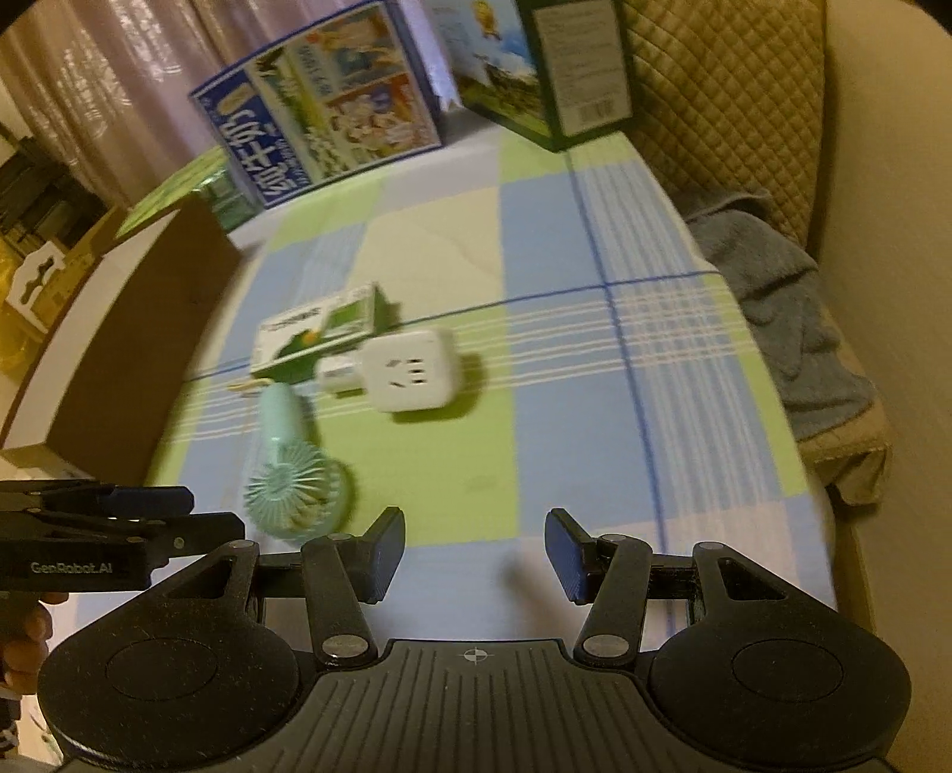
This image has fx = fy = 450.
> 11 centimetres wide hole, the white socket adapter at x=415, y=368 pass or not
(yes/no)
yes
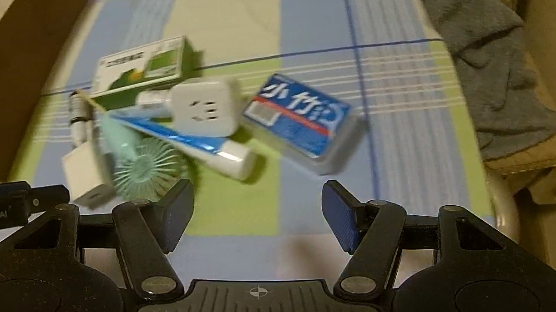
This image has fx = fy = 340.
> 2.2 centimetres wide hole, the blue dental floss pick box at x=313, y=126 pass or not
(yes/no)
no
